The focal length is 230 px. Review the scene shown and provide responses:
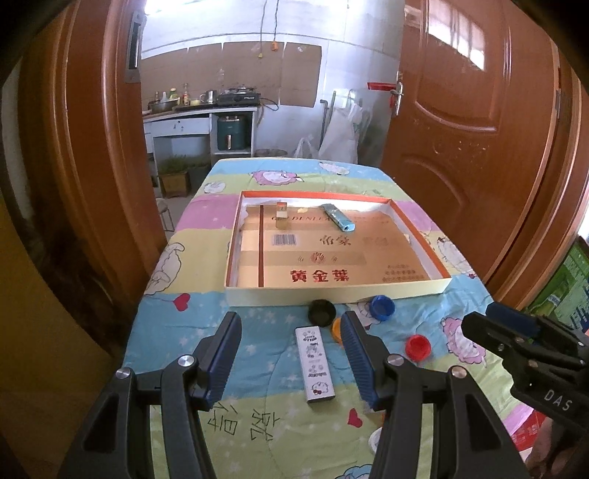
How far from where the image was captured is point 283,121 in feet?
5.944

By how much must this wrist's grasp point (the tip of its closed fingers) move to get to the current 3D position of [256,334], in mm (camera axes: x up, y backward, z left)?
(-44, -92, 37)

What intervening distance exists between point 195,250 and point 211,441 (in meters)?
0.250

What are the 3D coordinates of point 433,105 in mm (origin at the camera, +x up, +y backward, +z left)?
(605, -615, -561)

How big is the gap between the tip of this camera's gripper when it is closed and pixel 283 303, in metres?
0.120

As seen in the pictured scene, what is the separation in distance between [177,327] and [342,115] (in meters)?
1.656

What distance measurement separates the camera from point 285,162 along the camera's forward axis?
2.103 ft

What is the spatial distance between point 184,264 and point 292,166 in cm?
44.9

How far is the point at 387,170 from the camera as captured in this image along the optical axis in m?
1.050

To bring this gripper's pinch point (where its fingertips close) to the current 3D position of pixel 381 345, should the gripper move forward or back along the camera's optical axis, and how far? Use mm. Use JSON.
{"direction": "back", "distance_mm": 43}

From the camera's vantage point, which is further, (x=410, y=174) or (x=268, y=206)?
(x=410, y=174)

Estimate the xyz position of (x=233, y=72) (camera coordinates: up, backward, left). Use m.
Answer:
(1.671, -1.488, 0.539)

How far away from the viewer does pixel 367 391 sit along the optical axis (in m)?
0.071

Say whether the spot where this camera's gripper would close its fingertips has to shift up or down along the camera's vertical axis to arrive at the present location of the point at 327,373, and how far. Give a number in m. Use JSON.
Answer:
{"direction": "down", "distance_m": 0.072}

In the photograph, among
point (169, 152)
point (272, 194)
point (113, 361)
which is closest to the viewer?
point (113, 361)

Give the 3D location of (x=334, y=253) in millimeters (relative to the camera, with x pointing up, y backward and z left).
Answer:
(6, -324, -61)

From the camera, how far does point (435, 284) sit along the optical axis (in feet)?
0.865

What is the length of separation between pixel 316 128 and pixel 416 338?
6.955ft

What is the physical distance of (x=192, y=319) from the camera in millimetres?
224

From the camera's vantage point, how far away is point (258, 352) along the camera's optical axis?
0.679ft

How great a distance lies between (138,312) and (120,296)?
0.029 meters

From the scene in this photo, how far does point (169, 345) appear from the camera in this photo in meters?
0.196

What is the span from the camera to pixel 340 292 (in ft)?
0.807

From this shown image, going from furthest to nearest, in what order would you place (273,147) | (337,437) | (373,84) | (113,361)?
(273,147) > (373,84) > (113,361) > (337,437)

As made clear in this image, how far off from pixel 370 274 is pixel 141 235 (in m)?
0.312

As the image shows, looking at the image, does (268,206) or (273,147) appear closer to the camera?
(268,206)

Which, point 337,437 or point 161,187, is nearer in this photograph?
point 337,437
